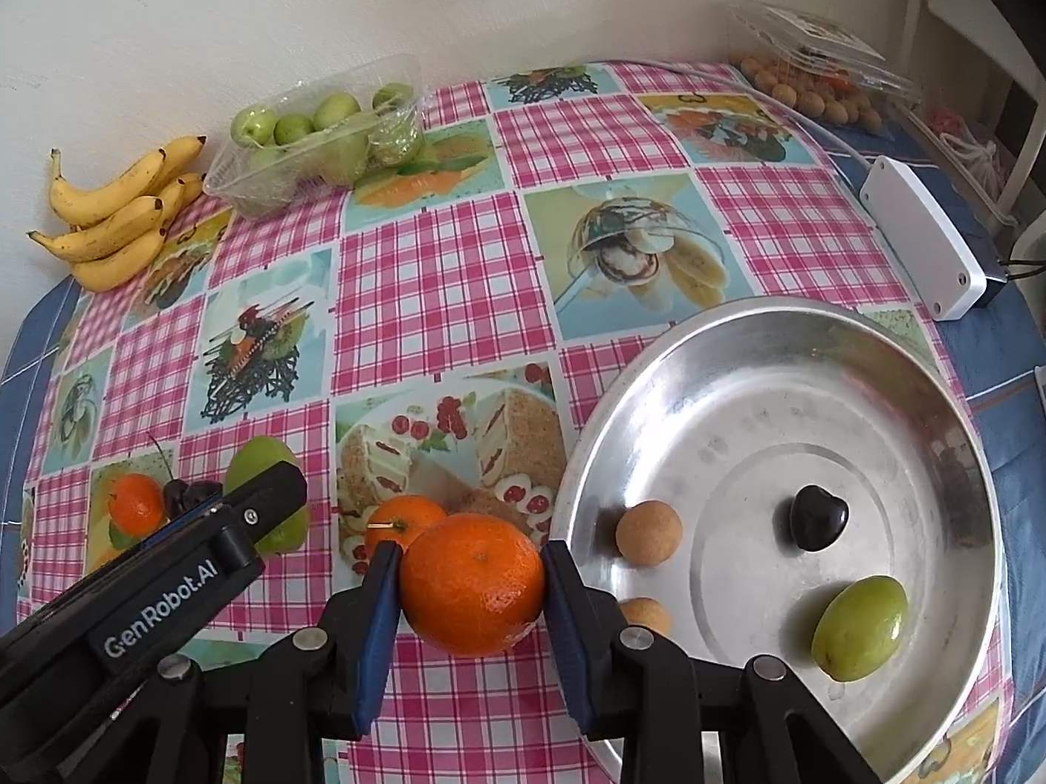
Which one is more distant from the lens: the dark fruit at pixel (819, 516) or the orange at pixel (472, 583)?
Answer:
The dark fruit is farther.
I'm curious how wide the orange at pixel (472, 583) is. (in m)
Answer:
The orange at pixel (472, 583): about 0.035 metres.
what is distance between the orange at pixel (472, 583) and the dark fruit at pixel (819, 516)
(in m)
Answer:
Roughly 0.147 metres in a straight line.
